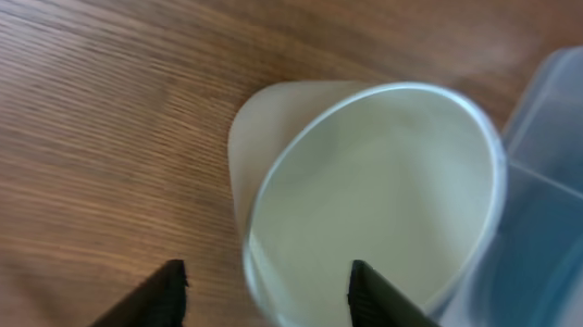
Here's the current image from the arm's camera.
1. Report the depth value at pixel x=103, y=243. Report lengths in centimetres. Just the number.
16.0
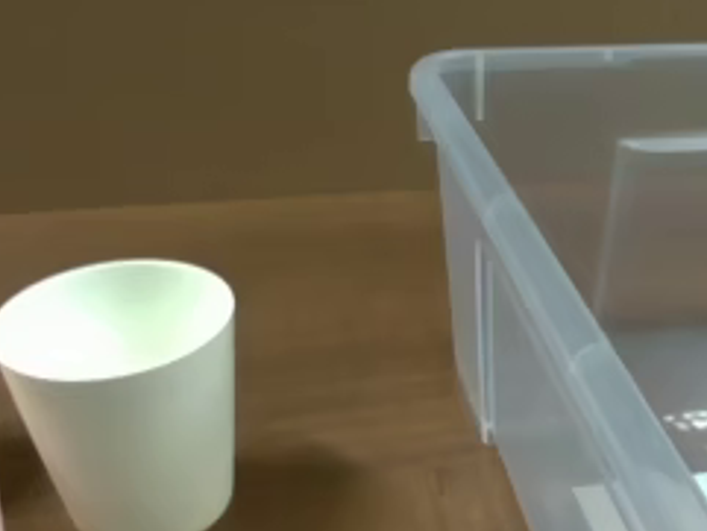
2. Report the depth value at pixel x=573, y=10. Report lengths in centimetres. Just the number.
57.5
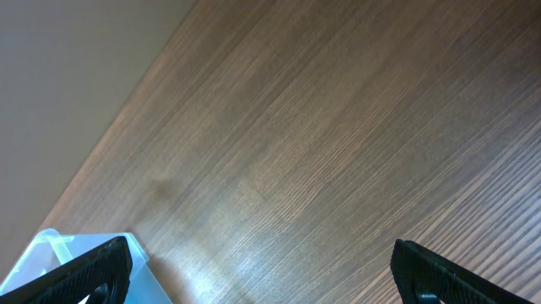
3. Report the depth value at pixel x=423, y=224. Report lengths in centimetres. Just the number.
32.2
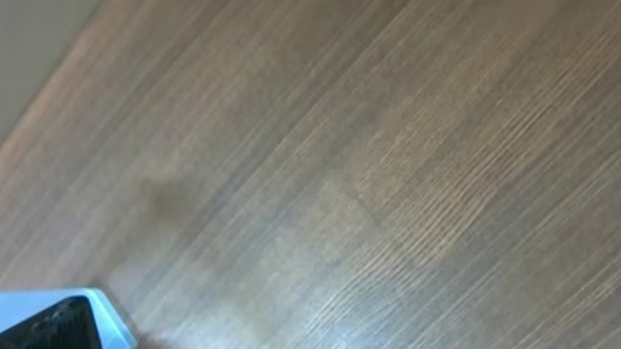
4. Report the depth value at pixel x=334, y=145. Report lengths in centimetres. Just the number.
41.6
